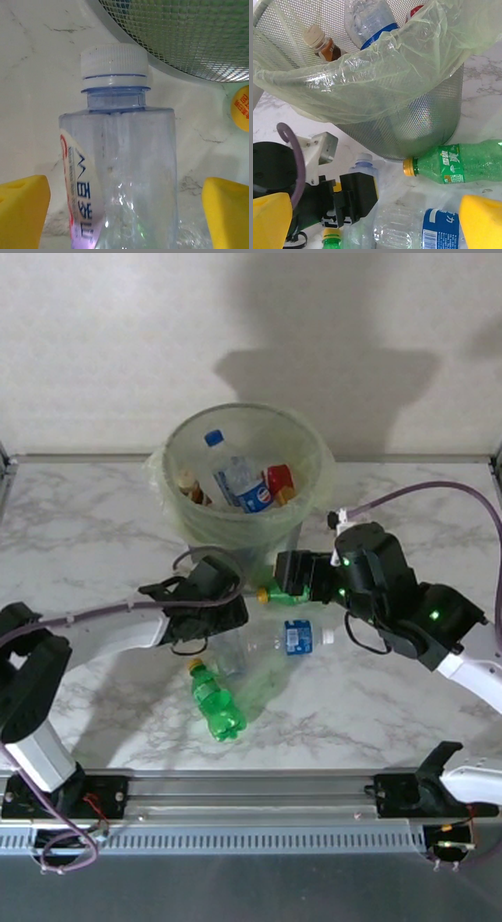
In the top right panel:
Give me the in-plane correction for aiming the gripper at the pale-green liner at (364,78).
Move the gripper 0.3 inches left and 1.7 inches up.

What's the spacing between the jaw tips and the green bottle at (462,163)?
It measures 9.4 inches.

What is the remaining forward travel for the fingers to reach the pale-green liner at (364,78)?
It's 3.0 inches.

